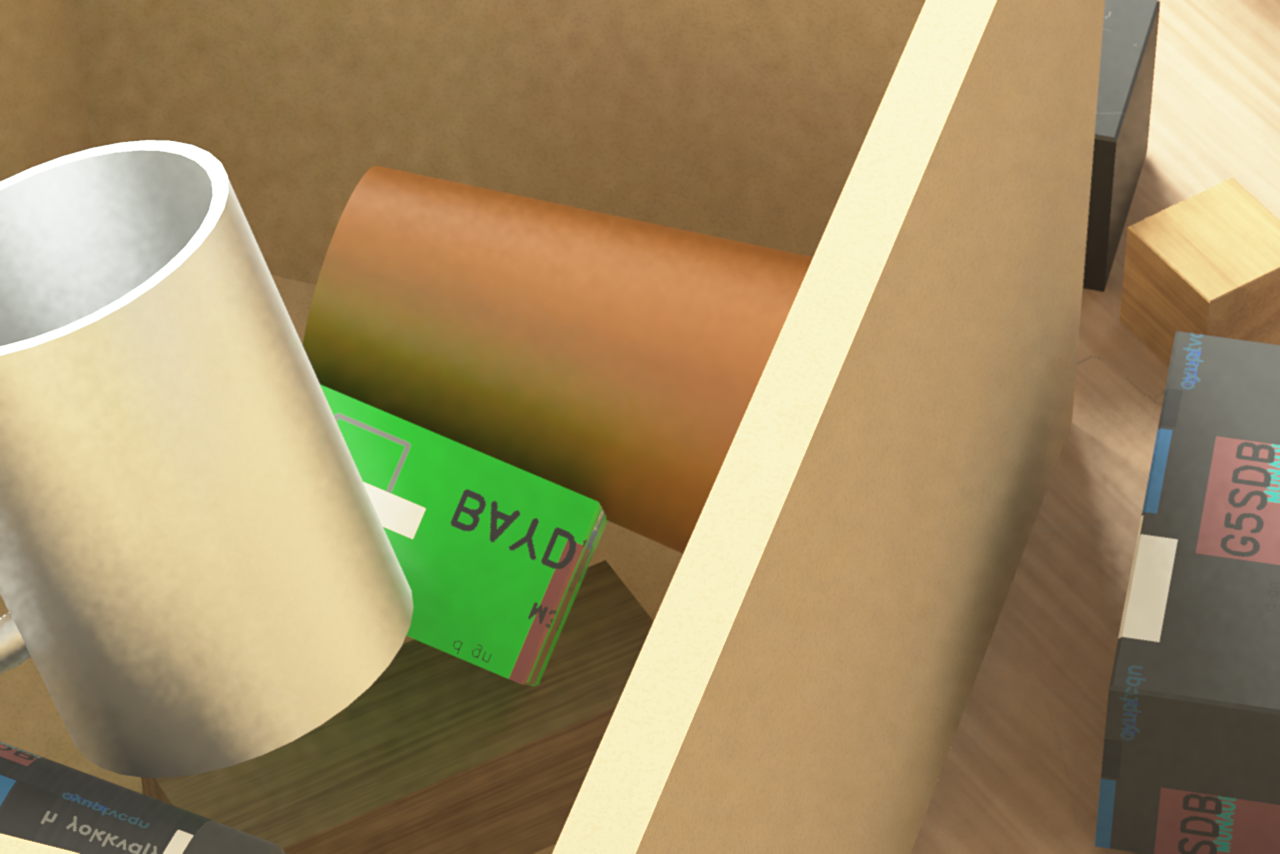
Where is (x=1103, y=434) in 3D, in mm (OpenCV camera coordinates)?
(112, 2, 1252)

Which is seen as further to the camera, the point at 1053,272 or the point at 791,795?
the point at 1053,272

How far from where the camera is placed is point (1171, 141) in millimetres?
1326

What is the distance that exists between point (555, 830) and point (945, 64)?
22.7 cm

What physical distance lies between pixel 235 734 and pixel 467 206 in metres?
0.162

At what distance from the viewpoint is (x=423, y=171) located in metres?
1.246

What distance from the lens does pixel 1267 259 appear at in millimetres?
1248

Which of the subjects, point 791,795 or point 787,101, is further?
point 787,101

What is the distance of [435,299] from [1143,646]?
0.172 meters

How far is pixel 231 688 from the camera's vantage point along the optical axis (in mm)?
1004

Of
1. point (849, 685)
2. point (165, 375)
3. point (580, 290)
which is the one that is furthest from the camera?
point (580, 290)

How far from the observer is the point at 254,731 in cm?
100.9

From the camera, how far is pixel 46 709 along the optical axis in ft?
3.892

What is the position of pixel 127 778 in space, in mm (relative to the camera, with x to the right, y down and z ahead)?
(-115, 79, 1172)

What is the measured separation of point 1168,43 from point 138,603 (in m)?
0.450

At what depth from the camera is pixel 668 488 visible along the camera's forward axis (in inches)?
43.51

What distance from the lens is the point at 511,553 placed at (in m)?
1.075
